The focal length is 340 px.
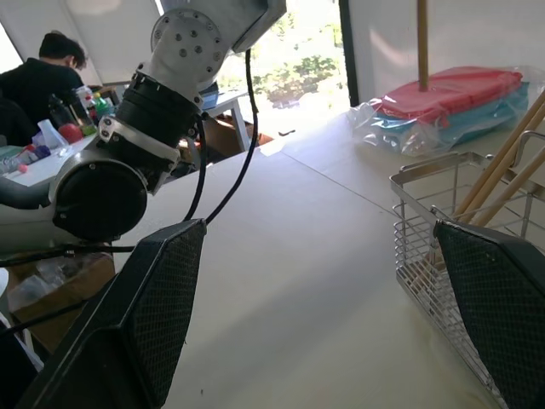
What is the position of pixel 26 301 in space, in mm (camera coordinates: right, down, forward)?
(-742, 297, 1015)

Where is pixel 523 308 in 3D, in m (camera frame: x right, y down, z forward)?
(0.049, 0.020, 0.065)

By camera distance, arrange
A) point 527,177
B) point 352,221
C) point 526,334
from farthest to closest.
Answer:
point 352,221 > point 527,177 > point 526,334

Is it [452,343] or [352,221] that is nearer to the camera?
[452,343]

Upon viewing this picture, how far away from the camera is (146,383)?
0.063m

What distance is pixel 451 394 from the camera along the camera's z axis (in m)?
0.262

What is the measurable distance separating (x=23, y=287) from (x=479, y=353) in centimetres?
131.3

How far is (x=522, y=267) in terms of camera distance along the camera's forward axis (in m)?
0.066

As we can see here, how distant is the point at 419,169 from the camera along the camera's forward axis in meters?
0.307

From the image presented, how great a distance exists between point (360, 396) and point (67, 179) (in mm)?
279

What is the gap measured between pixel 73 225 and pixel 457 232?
0.792 feet

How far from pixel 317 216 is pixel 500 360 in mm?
447

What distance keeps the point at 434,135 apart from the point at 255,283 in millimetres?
381

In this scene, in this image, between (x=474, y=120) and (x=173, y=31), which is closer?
(x=173, y=31)

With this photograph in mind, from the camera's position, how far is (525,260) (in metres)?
0.068

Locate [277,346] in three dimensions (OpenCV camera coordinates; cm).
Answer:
(0.6, 14.2, 33.5)

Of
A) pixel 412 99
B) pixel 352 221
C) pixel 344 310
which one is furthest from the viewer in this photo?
pixel 412 99

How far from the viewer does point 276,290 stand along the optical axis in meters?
0.402

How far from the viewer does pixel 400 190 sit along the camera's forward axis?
0.942 ft

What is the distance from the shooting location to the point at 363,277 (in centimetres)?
38.9

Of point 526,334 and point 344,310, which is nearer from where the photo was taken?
point 526,334

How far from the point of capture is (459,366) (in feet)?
0.914

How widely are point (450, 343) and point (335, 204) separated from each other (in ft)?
0.896
